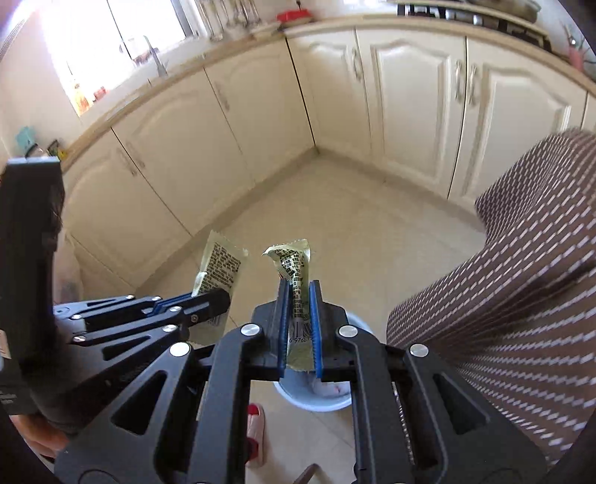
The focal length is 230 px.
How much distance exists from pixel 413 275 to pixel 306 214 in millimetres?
565

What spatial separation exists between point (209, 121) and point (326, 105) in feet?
1.839

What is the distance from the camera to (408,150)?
84.3 centimetres

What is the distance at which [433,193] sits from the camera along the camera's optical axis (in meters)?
0.888

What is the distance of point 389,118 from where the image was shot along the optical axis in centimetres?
80.3

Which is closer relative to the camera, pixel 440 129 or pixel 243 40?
pixel 440 129

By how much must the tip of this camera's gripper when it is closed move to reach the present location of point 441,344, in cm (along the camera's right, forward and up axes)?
(18.1, 9.8, -11.2)

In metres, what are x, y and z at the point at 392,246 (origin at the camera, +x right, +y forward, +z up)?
(0.371, 0.871, -0.070)

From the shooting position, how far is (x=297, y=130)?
1191 millimetres

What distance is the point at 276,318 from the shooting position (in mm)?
89

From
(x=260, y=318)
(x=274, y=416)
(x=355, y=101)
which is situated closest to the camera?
(x=260, y=318)

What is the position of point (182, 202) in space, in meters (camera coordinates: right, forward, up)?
(-0.532, 0.944, 0.120)

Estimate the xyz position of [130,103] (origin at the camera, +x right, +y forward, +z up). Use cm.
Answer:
(-62.5, 57.8, 46.5)

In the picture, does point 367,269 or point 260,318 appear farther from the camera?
point 367,269

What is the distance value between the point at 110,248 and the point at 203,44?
4.291 ft

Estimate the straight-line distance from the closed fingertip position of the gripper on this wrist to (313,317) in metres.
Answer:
0.038

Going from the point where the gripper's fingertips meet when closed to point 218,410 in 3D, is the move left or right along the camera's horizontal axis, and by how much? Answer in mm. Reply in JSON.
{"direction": "left", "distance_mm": 21}

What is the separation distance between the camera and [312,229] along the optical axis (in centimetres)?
102.8

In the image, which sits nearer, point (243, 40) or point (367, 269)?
point (367, 269)

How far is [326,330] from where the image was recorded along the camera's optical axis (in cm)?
8.1

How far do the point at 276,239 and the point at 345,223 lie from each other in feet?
1.040

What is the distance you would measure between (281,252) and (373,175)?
3.729 feet

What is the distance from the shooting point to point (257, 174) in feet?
3.818

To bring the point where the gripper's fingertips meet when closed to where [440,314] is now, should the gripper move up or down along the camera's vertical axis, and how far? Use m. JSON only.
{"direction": "down", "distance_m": 0.064}

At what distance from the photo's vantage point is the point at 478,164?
60.3cm

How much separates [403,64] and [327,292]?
34.21 inches

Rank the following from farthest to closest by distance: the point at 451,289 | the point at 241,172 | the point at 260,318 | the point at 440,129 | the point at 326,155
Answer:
1. the point at 326,155
2. the point at 241,172
3. the point at 440,129
4. the point at 451,289
5. the point at 260,318
